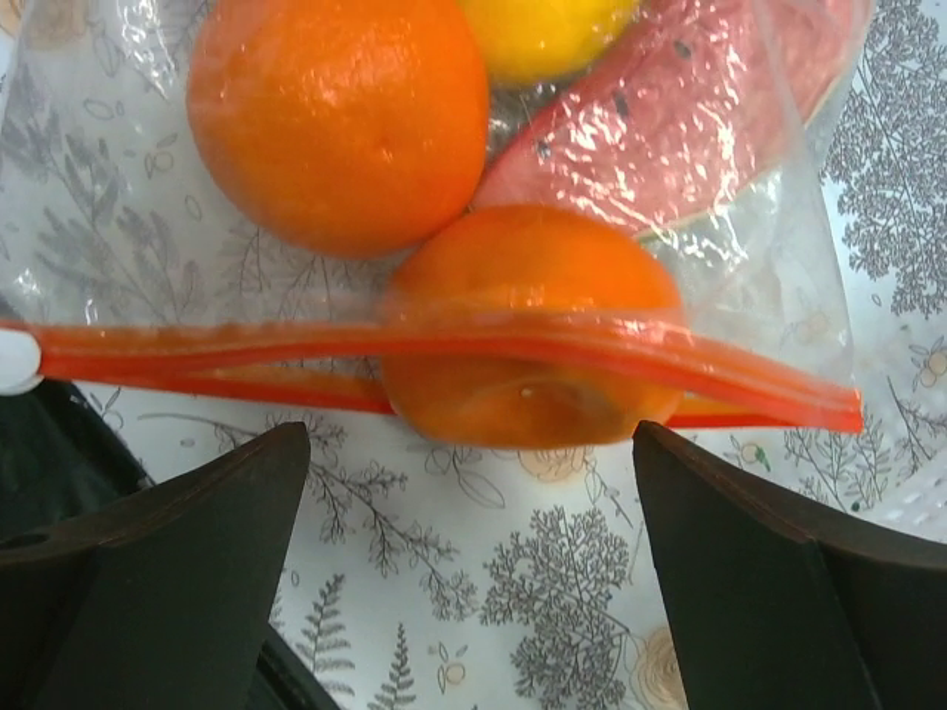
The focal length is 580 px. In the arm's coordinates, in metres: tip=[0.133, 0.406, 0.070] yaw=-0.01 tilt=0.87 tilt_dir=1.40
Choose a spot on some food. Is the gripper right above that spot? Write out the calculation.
Food: pixel (336, 114)
Spot straight below the gripper: (464, 432)
Offset right in the picture ≈ -0.032 m
Offset up in the picture ≈ 0.072 m
Picture right, in the arm's axes = (cos(yaw), sin(yaw)) = (cos(-0.01), sin(-0.01)) = (1.000, -0.010)
Picture up, in the arm's axes = (-sin(yaw), cos(yaw)) = (0.010, 1.000)
Move = offset right * picture right + offset up * picture up = -0.032 * (1.000, -0.010) + 0.072 * (0.010, 1.000) = (-0.031, 0.072) m
Goal = tip + move = (0.133, 0.406) + (-0.031, 0.072) = (0.102, 0.478) m
Distance to move = sqrt((-0.031)^2 + 0.072^2) = 0.078 m
Lined up (within 0.02 m)? 0.078 >= 0.02, so no
